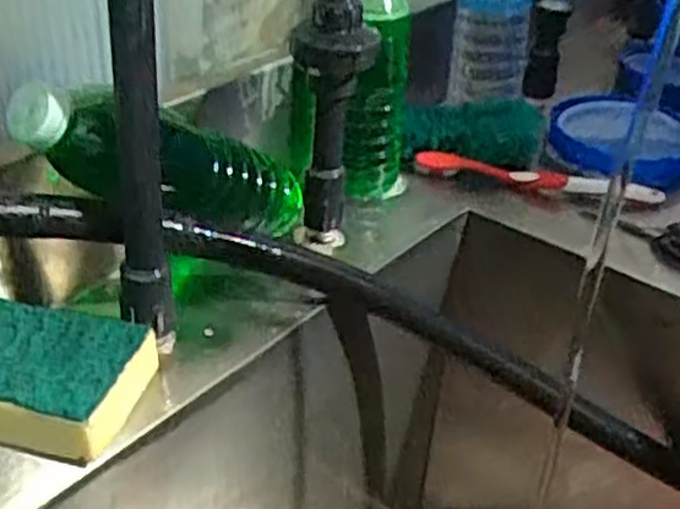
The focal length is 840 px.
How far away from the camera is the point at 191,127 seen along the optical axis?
48.1 centimetres

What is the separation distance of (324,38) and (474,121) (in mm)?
239

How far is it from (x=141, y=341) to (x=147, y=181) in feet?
0.28

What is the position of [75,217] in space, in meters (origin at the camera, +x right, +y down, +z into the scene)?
(-0.135, -0.019, 0.425)

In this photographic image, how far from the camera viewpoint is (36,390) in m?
0.39

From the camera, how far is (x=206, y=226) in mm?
470

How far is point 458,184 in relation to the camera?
64.1 cm

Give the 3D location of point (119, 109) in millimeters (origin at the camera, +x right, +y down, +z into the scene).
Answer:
(-110, -72, 418)

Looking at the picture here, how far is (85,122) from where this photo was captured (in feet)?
1.35

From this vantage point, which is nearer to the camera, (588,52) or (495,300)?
(495,300)

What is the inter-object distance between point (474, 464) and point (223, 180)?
49.4 cm

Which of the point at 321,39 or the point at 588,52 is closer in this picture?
the point at 321,39

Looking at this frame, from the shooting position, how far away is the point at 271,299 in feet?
1.67

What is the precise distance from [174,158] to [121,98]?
2.17 inches

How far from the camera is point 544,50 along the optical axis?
29.61 inches

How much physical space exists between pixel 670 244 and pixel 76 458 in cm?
41.6

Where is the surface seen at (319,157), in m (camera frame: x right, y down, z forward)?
(-0.014, -0.067, 0.581)

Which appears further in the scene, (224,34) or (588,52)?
(588,52)

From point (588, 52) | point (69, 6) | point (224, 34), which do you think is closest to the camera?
point (69, 6)

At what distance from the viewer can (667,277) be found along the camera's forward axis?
0.56m

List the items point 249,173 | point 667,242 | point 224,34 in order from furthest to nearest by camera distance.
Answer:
point 224,34 > point 667,242 > point 249,173

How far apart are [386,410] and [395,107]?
0.24 metres

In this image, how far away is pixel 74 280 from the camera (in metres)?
0.50
